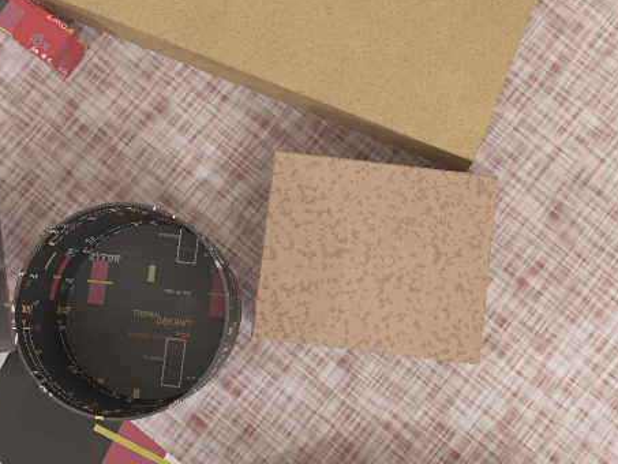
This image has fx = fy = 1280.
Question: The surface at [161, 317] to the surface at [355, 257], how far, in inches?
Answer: 4.0in

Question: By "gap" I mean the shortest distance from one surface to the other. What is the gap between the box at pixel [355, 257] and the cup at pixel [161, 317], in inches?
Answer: 0.3in

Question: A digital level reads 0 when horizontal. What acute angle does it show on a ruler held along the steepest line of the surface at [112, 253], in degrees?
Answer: 0°

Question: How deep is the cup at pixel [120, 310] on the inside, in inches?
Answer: 2.9in

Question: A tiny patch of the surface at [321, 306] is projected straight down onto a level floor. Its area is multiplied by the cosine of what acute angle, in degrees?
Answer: 0°

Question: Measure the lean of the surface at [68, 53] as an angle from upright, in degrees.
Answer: 0°

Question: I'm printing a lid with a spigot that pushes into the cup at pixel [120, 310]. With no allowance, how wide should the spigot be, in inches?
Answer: 3.1in

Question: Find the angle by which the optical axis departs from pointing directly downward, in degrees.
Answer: 4°

